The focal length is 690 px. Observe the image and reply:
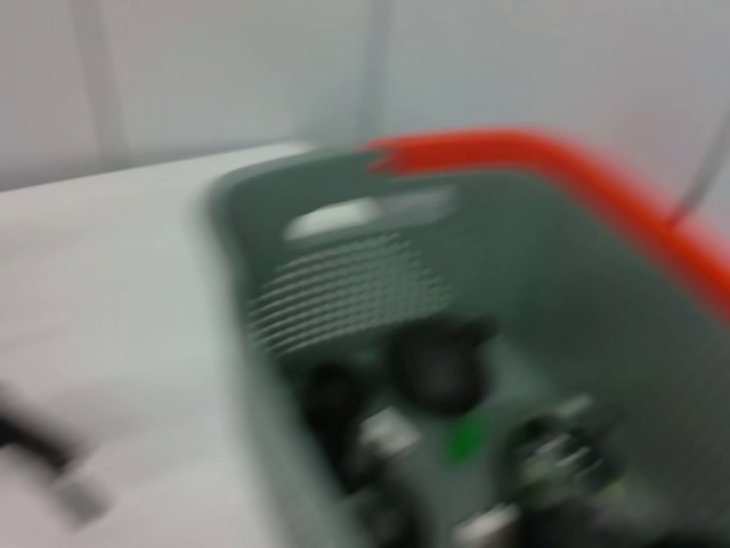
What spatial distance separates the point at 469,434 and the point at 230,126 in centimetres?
39.9

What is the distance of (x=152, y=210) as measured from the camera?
64.0 centimetres

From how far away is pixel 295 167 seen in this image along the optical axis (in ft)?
1.308

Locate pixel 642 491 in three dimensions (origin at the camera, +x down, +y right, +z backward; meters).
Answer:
(0.145, 0.185, -0.476)

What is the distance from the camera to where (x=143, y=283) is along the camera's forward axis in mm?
572

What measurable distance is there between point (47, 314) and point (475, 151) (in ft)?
1.123

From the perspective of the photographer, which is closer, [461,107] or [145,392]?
[145,392]

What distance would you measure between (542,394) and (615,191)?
6.61 inches

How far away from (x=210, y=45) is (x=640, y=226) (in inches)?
16.22

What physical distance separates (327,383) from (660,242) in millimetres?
240

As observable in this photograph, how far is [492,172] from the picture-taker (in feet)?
1.533

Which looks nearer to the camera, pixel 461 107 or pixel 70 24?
pixel 70 24

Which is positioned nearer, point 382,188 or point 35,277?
point 382,188

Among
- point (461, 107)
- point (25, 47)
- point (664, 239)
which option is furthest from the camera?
point (461, 107)

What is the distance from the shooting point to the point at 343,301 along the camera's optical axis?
1.626 feet

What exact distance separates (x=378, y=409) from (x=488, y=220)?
0.514ft

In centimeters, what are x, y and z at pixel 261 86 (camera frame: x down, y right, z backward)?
(-19.0, -10.9, -68.7)

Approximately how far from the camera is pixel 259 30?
63.8 cm

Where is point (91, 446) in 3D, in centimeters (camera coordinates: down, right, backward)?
(11.1, -18.4, -45.9)

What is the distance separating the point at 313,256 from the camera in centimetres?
45.5

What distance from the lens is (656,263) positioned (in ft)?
1.393

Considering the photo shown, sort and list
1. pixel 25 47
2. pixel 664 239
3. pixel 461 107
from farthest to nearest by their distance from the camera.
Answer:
pixel 461 107, pixel 25 47, pixel 664 239

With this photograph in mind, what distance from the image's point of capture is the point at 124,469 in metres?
0.452
